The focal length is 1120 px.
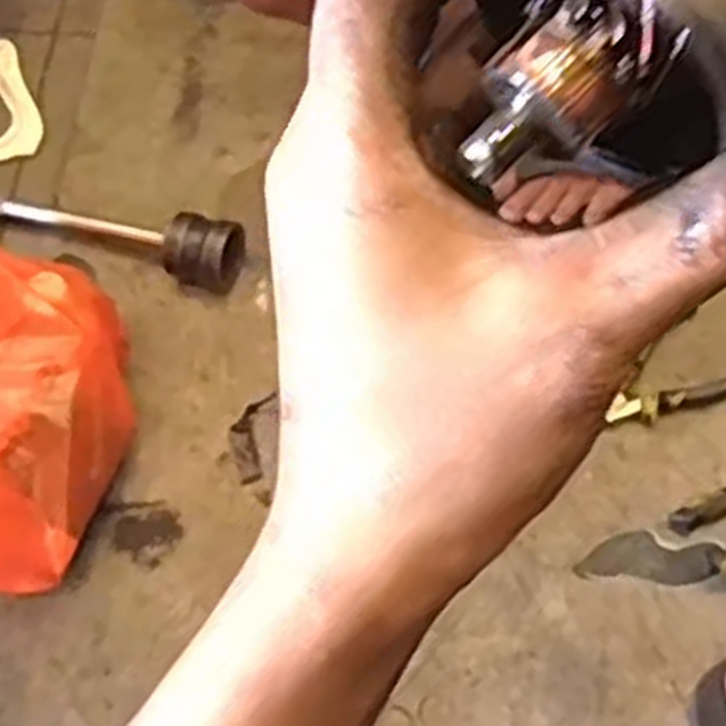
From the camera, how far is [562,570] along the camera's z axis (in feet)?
2.592

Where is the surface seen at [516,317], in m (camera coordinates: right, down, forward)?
(0.027, -0.008, 0.197)

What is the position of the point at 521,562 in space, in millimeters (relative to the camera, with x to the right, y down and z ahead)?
(113, 141, 798)

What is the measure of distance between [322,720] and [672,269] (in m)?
0.116

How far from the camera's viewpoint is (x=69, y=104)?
100.8 centimetres

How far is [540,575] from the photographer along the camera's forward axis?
78.9 cm

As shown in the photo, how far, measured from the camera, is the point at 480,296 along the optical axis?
0.198m

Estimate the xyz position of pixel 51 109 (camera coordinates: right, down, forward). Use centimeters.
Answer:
(-27.9, -22.9, 100.1)

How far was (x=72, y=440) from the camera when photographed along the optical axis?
29.83 inches

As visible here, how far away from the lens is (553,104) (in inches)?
7.27

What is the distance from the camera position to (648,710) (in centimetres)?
75.0

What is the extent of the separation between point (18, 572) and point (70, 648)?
0.084 m

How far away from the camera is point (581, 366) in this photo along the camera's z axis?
0.195 m

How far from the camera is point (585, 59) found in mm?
185
